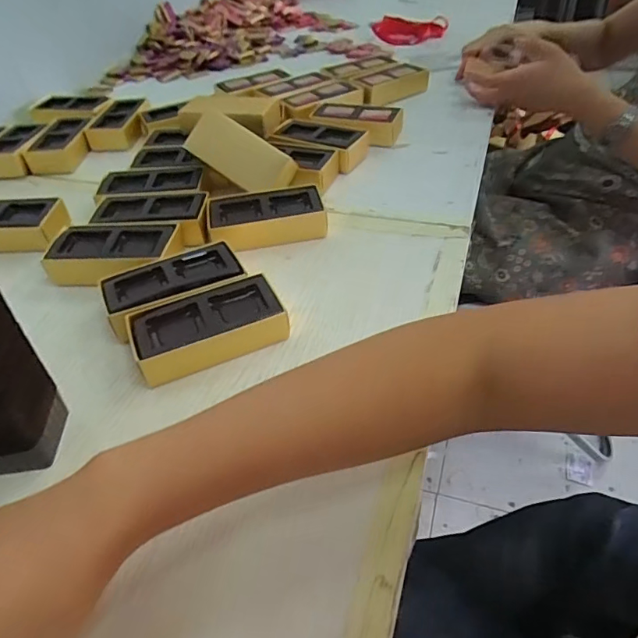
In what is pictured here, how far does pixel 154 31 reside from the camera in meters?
1.05

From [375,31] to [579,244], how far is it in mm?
583

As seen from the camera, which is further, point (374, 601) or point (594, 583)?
point (594, 583)

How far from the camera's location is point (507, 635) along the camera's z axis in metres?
0.37

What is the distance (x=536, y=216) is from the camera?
0.80 metres

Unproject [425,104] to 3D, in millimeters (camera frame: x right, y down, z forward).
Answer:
(156, -316, 730)

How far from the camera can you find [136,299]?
0.40m

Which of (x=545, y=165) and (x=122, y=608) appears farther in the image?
(x=545, y=165)

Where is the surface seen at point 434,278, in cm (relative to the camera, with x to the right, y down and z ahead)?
(10.3, -3.6, 44.3)

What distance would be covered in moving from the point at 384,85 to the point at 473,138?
183 millimetres

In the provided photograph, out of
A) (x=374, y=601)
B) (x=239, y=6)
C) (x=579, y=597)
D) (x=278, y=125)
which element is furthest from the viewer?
(x=239, y=6)

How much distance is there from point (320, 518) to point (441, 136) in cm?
51.6

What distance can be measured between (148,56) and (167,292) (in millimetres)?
785

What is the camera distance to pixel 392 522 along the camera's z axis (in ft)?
0.95

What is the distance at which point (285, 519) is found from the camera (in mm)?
295

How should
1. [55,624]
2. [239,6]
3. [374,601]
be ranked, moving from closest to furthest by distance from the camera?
[55,624] → [374,601] → [239,6]

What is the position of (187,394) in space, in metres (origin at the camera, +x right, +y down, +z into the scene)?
(-0.097, 0.056, 0.368)

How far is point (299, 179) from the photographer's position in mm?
559

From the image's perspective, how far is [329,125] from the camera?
0.63m

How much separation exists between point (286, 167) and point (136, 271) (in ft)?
0.69

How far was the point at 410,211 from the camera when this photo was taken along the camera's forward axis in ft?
1.71

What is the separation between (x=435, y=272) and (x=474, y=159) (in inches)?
8.86

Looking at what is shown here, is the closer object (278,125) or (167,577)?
(167,577)
